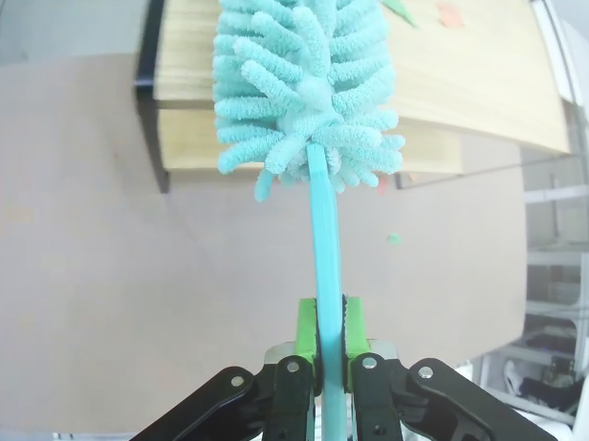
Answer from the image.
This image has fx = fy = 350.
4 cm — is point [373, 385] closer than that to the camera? no
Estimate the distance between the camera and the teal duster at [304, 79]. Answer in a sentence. It's roughly 11.6 cm from the lens.
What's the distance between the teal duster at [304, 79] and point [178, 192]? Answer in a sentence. It's about 40.8 cm.
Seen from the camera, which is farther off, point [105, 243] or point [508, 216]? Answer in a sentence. Point [508, 216] sits farther back.
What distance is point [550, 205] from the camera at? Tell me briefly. Somewhere near 233.6 cm.
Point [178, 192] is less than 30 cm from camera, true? no
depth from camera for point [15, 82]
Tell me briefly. About 39.5 cm from the camera.
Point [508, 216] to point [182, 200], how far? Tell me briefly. About 71.4 cm, straight-line.
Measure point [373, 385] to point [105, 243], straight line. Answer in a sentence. My estimate is 46.0 cm.
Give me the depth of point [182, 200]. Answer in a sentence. The depth is 48.6 cm.
